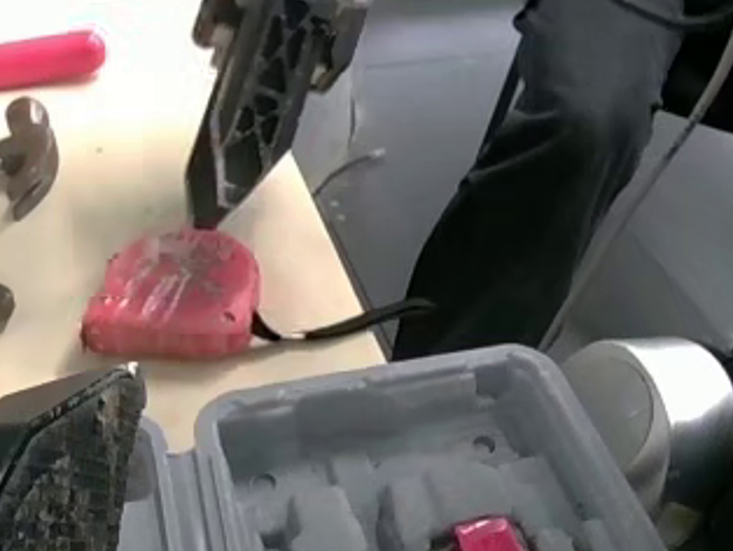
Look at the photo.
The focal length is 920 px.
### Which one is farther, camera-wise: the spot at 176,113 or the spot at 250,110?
The spot at 176,113

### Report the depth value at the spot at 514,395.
29.3 cm

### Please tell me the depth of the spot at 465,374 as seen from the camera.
29.3 cm

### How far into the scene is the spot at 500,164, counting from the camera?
91.8 cm

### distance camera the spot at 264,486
26.7 cm

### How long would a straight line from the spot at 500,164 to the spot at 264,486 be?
69.2 cm

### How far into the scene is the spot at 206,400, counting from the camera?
30.7 cm

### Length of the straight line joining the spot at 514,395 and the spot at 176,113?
23.1 cm

